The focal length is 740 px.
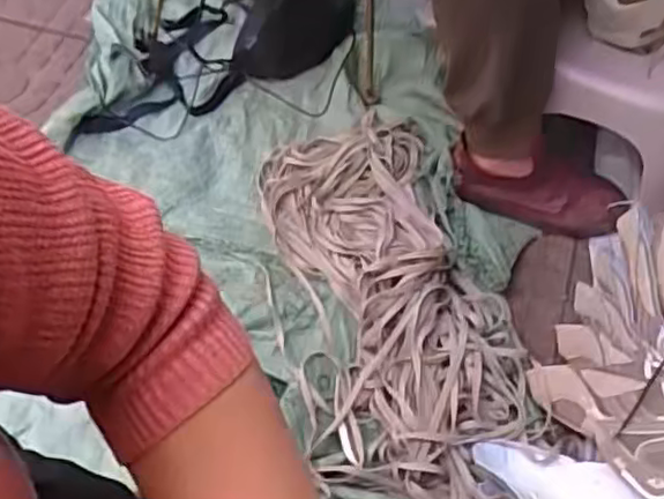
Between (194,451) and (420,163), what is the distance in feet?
2.281

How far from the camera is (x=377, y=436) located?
80.4 cm

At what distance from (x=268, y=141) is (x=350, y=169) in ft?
0.482

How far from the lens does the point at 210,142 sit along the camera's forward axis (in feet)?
3.353

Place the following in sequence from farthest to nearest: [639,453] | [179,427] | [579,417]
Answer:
[579,417]
[639,453]
[179,427]

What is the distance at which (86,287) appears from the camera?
0.889 ft

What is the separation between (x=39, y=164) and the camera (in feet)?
0.866

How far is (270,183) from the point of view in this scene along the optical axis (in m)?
0.967

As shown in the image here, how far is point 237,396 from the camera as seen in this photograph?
12.24 inches

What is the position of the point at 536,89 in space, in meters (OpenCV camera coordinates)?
(0.232, -0.182, 0.832)

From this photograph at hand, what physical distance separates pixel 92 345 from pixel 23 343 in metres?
0.028

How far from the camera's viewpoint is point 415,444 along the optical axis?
29.94 inches

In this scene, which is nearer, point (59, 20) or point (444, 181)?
point (444, 181)

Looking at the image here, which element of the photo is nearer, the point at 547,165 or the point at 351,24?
the point at 547,165

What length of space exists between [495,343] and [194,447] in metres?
0.566

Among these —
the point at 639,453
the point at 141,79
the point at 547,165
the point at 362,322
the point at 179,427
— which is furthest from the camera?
the point at 141,79

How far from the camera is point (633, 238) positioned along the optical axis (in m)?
0.781

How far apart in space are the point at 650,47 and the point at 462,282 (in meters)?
0.346

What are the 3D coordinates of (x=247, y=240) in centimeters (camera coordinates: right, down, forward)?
(-10.8, -1.1, 95.5)

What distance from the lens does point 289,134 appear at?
102.8cm

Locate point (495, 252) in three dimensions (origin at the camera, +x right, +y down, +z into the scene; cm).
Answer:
(20.2, 0.4, 90.3)

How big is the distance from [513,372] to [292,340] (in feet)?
0.844

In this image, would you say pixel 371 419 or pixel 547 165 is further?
pixel 547 165
